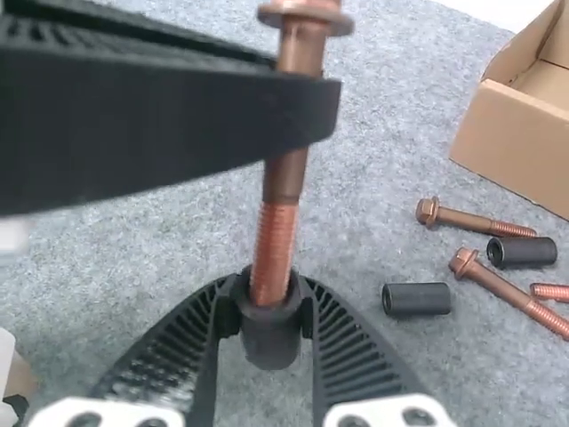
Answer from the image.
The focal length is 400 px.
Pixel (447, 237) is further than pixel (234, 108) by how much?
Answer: About 196 mm.
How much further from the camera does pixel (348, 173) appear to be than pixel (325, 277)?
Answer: About 53 mm.
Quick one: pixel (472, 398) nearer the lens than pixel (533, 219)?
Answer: Yep.
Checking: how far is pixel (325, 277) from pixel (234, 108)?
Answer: About 187 mm.
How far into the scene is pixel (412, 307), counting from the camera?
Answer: About 216 mm.
